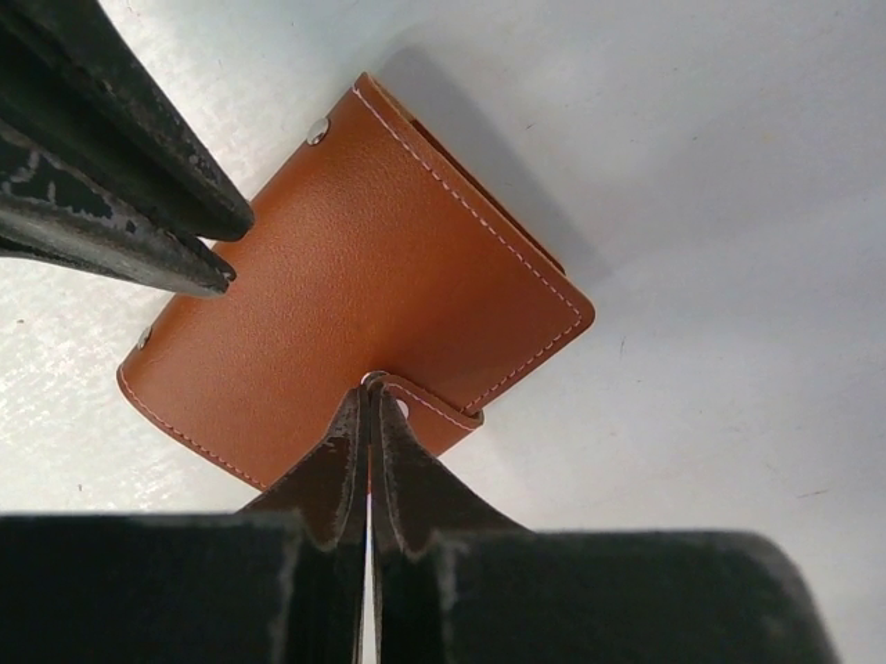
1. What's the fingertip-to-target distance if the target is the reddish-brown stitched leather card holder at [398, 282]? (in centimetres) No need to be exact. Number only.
3
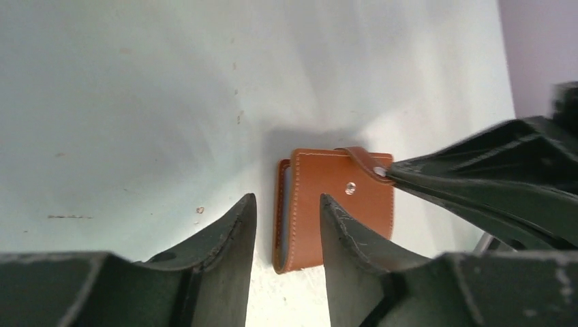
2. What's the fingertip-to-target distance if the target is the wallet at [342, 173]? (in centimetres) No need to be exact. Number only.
6
